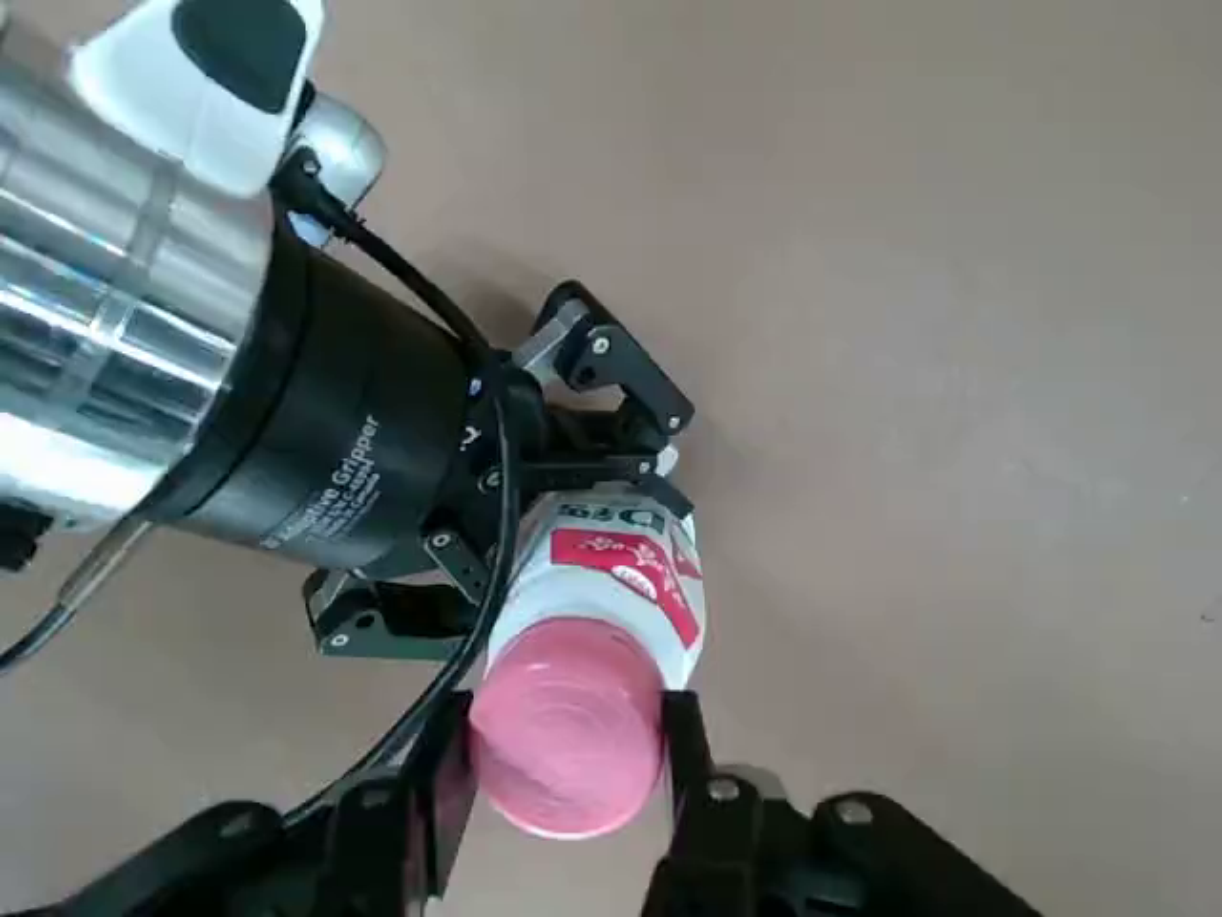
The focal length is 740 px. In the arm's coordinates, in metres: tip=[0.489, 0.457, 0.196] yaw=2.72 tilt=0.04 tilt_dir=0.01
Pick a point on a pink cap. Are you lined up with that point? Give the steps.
Pink cap: at (566, 715)
Going straight down, the gripper lands at: (573, 720)
Gap right in the picture ≈ 0.000 m
Gap up in the picture ≈ 0.009 m
Picture right, in the arm's axes = (cos(yaw), sin(yaw)) = (cos(2.72), sin(2.72)) = (-0.912, 0.409)
Picture up, in the arm's axes = (-sin(yaw), cos(yaw)) = (-0.409, -0.912)
Move = gap right × picture right + gap up × picture up = 0.000 × (-0.912, 0.409) + 0.009 × (-0.409, -0.912) = (-0.004, -0.008) m
Goal = tip + move = (0.489, 0.457) + (-0.004, -0.008) = (0.485, 0.449) m
Length of the move = √((-0.004)² + (-0.008)²) = 0.009 m
Lined up (within 0.02 m)? 0.009 < 0.02, so yes
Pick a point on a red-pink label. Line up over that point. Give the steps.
Red-pink label: at (634, 558)
Going straight down, the gripper lands at: (573, 720)
Gap right in the picture ≈ 0.013 m
Gap up in the picture ≈ 0.023 m
Picture right, in the arm's axes = (cos(yaw), sin(yaw)) = (cos(2.72), sin(2.72)) = (-0.912, 0.409)
Picture up, in the arm's axes = (-sin(yaw), cos(yaw)) = (-0.409, -0.912)
Move = gap right × picture right + gap up × picture up = 0.013 × (-0.912, 0.409) + 0.023 × (-0.409, -0.912) = (-0.021, -0.016) m
Goal = tip + move = (0.489, 0.457) + (-0.021, -0.016) = (0.468, 0.441) m
Length of the move = √((-0.021)² + (-0.016)²) = 0.026 m
Lined up to begin with (within 0.02 m)? 0.026 ≥ 0.02, so no
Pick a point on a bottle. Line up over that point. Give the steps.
Bottle: at (600, 629)
Going straight down, the gripper lands at: (573, 720)
Gap right in the picture ≈ 0.006 m
Gap up in the picture ≈ 0.021 m
Picture right, in the arm's axes = (cos(yaw), sin(yaw)) = (cos(2.72), sin(2.72)) = (-0.912, 0.409)
Picture up, in the arm's axes = (-sin(yaw), cos(yaw)) = (-0.409, -0.912)
Move = gap right × picture right + gap up × picture up = 0.006 × (-0.912, 0.409) + 0.021 × (-0.409, -0.912) = (-0.014, -0.017) m
Goal = tip + move = (0.489, 0.457) + (-0.014, -0.017) = (0.475, 0.440) m
Length of the move = √((-0.014)² + (-0.017)²) = 0.022 m
Lined up to begin with (within 0.02 m)? 0.022 ≥ 0.02, so no
